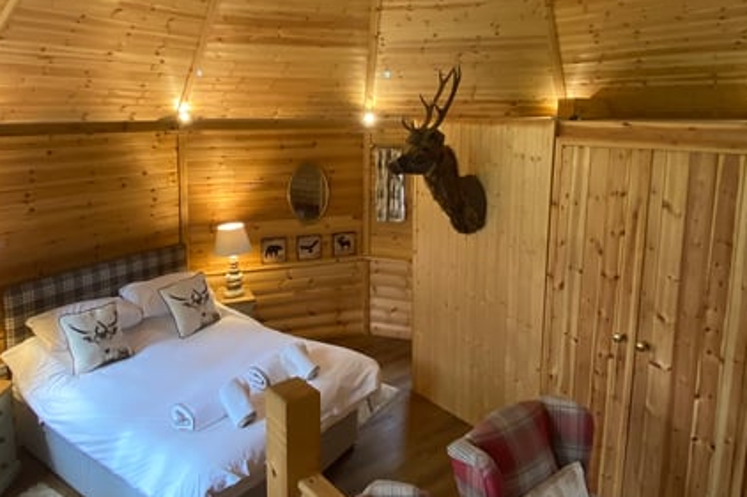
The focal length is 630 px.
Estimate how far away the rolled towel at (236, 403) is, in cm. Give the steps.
Endpoints: (229, 380), (247, 425)
True span ≈ 28.8 cm
Span in pixels = sqrt((247 - 229)^2 + (425 - 380)^2) = 48 px
Depth = focal length * true span / span in pixels = 630 * 28.8 / 48 = 378.0 cm
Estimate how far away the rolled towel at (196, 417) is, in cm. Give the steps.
Endpoints: (172, 419), (227, 414)
True span ≈ 32.6 cm
Span in pixels = sqrt((227 - 172)^2 + (419 - 414)^2) = 55 px
Depth = focal length * true span / span in pixels = 630 * 32.6 / 55 = 373.4 cm
